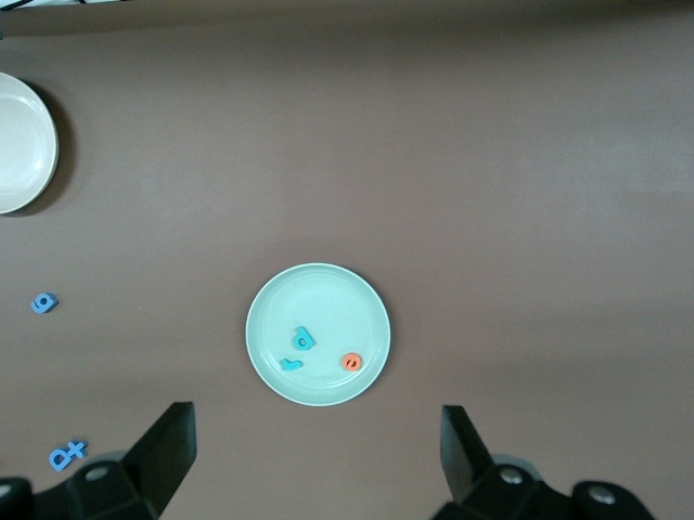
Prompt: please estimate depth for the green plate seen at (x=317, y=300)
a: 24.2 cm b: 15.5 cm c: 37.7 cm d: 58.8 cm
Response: d: 58.8 cm

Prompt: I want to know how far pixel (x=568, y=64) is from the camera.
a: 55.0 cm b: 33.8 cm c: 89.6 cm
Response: a: 55.0 cm

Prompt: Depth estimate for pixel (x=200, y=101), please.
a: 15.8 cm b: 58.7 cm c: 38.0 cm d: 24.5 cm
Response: b: 58.7 cm

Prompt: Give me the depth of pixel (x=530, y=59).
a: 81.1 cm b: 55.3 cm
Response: b: 55.3 cm

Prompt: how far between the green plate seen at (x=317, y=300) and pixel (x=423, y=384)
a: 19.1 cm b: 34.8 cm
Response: a: 19.1 cm

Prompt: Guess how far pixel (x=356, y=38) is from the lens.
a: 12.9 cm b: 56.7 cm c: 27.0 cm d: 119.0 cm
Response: b: 56.7 cm

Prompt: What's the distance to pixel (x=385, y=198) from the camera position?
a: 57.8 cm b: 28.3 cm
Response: a: 57.8 cm

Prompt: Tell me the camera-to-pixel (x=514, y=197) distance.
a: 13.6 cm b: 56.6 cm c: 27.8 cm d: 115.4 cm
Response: b: 56.6 cm

